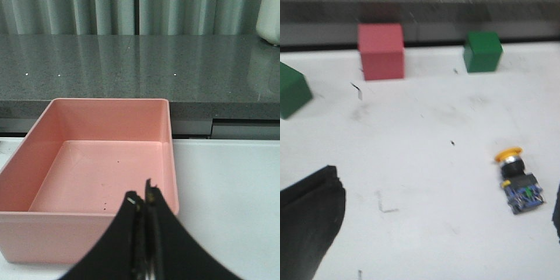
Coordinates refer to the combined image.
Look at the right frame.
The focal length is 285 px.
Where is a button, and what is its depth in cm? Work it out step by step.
Pixel: (520, 181)
Edge pixels: (505, 149), (530, 209)
Size in the image = √((530 - 505)² + (209 - 149)²) = 65 px
Actual size ≈ 7.6 cm
Depth = focal length · actual size / size in the image = 285 · 7.6 / 65 = 33.3 cm
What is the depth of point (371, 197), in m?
0.334
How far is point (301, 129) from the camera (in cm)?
37.1
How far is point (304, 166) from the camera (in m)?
0.344
